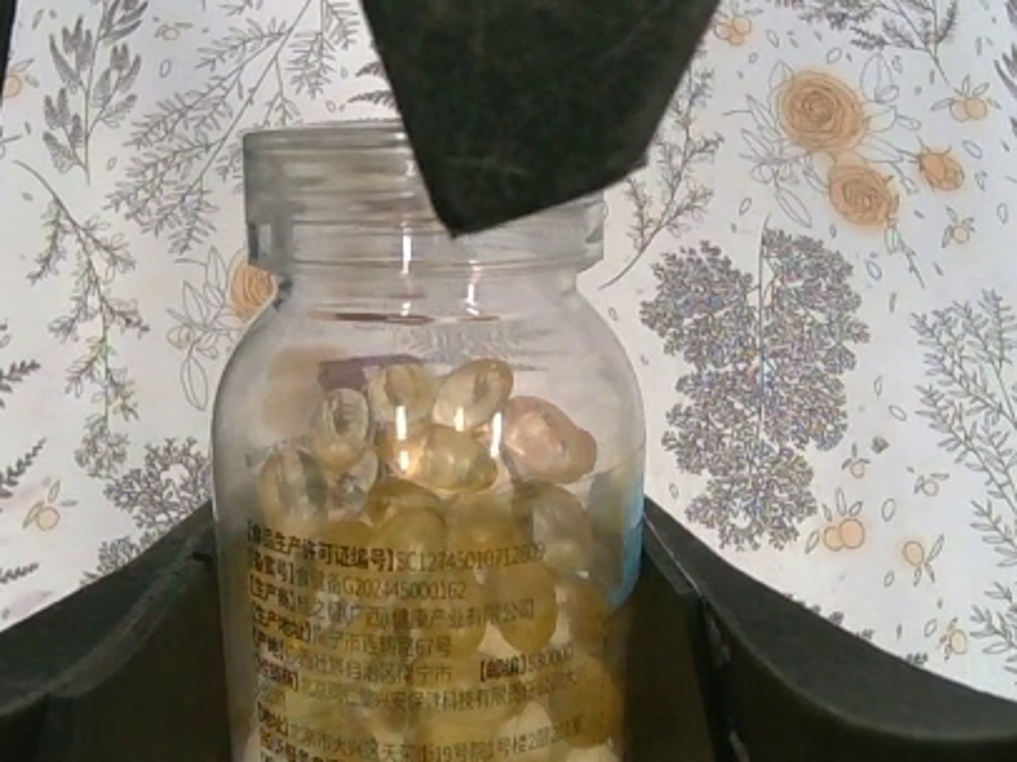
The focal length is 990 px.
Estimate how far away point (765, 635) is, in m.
0.089
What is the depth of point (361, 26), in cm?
40.7
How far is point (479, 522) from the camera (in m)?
0.096
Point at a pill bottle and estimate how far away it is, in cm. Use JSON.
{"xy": [429, 414], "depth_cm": 9.6}
